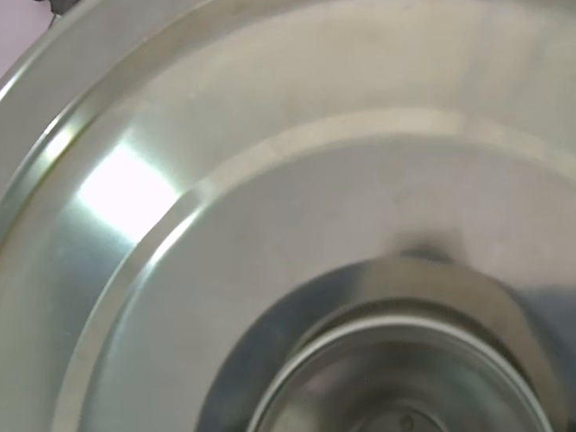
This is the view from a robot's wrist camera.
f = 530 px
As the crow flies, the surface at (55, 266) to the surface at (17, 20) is 28.8 centimetres.
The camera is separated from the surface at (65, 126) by 13.9 centimetres.
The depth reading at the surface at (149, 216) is 12.7 centimetres.
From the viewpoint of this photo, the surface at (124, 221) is 12.9 centimetres away.
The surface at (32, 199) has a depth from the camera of 13.8 centimetres.
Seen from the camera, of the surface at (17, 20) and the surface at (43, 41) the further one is the surface at (17, 20).
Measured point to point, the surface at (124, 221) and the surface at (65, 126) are 2.8 centimetres apart.
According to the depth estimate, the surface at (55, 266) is 13.3 centimetres from the camera.
